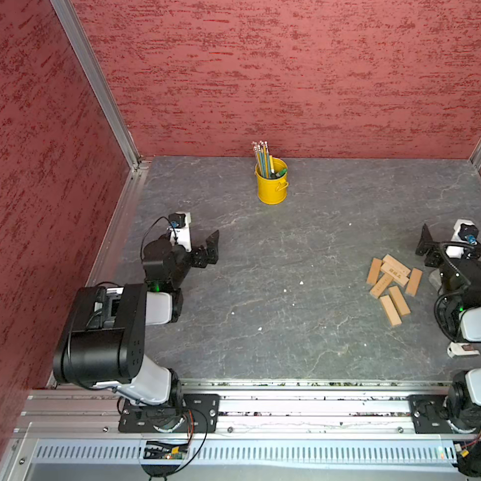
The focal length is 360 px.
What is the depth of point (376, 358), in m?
0.833
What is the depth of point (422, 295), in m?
0.932
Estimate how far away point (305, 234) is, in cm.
104.8
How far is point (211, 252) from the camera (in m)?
0.856
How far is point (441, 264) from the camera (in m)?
0.814
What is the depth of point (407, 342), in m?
0.858
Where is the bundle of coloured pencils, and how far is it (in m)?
(266, 165), 1.053 m
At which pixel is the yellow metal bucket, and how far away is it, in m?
(272, 190), 1.063 m
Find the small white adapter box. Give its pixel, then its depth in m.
(455, 349), 0.823 m
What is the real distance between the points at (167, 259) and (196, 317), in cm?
23.6
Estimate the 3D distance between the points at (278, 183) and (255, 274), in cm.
26.5
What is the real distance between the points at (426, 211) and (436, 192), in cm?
9.1
